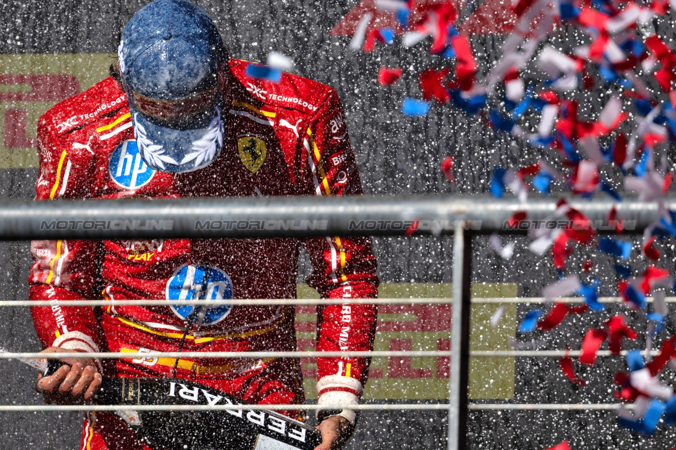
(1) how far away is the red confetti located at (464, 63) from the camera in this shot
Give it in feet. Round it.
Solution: 4 feet
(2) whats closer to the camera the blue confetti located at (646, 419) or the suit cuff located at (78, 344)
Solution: the blue confetti
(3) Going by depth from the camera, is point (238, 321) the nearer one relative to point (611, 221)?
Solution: nope
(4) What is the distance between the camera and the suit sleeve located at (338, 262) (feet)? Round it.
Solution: 7 feet
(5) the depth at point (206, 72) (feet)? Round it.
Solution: 7 feet
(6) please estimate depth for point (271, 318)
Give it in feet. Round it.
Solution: 8 feet
